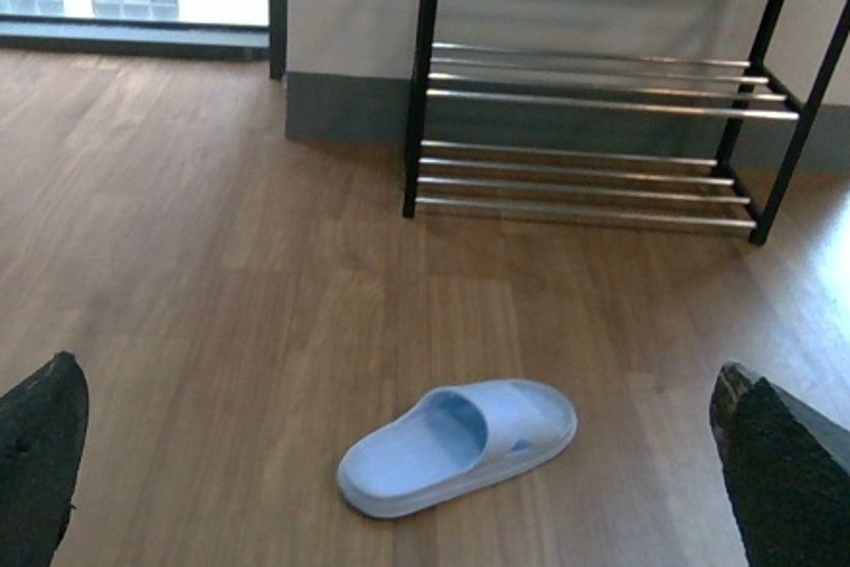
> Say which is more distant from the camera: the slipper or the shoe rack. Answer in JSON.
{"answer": "shoe rack"}
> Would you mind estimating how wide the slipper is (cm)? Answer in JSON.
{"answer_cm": 9.8}
